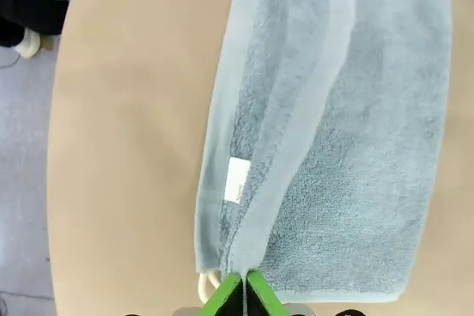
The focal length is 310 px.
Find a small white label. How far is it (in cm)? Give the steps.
Location: (234, 181)
Edge pixels: (231, 201), (240, 158)
Size in pixels = sqrt((240 - 231)^2 + (201 - 158)^2) = 44 px
True size: about 3.0 cm
Depth = focal length * true size / size in pixels = 310 * 3.0 / 44 = 21.1 cm
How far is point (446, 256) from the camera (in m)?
0.223
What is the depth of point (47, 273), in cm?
125.2
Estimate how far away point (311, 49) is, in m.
0.188
